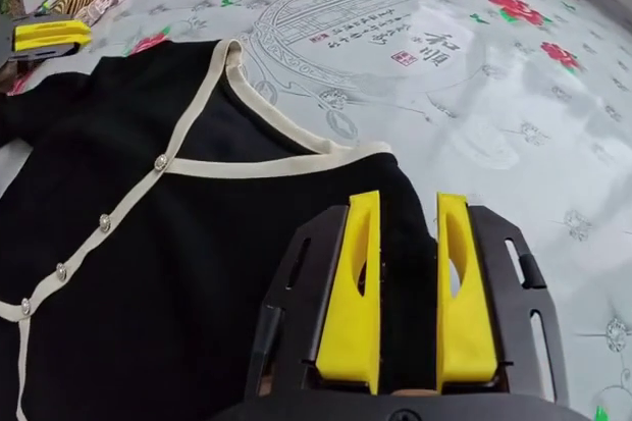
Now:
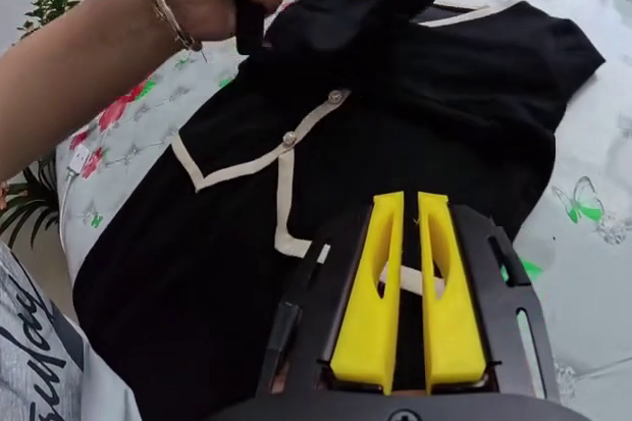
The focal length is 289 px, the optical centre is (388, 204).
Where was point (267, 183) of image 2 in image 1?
[15, 350]
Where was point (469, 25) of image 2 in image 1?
[271, 193]
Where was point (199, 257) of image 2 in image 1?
out of view
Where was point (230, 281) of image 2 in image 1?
out of view
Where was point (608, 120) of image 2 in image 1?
out of view
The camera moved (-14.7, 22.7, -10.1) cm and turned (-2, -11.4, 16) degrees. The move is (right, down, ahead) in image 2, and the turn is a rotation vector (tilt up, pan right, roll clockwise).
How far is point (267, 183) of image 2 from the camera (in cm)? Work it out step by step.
Same point in image 1: (15, 350)
Lens distortion: too large to triangulate
Depth ≈ 25.5 cm
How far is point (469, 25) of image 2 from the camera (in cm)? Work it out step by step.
Same point in image 1: (271, 193)
Lens distortion: too large to triangulate
Depth ≈ 31.6 cm
